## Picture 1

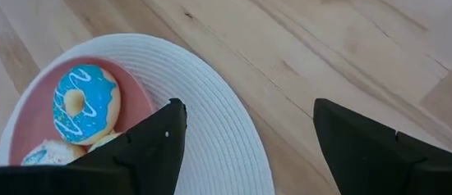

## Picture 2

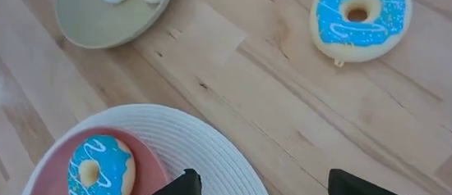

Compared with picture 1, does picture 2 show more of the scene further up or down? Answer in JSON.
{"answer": "up"}

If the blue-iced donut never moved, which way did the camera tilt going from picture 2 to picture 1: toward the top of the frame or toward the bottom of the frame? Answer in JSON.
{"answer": "toward the bottom of the frame"}

